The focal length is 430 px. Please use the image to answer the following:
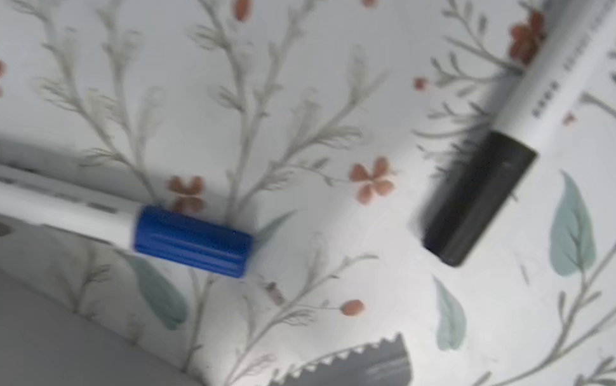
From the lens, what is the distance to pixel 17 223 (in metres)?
0.148

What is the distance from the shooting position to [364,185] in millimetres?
146

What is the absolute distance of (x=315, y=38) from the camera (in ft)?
0.461

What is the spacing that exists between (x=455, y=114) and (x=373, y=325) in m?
0.071

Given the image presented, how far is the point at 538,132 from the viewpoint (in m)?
0.129

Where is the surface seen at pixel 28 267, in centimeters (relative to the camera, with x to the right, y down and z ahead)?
(-10.6, 2.6, 15.0)

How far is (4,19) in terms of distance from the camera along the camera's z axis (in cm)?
14.0

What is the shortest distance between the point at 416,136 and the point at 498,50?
0.105ft

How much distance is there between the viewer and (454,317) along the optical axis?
0.498 feet

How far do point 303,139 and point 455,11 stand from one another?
5.6 cm

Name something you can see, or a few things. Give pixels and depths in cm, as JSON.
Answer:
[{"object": "black-capped marker", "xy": [555, 80], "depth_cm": 12.8}, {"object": "blue-capped marker", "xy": [47, 205], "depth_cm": 13.3}]

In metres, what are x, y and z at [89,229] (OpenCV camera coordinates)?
(-0.072, 0.011, 0.134)

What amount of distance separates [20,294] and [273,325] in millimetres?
93

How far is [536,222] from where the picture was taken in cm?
14.7

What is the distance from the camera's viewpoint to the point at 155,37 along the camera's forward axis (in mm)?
141
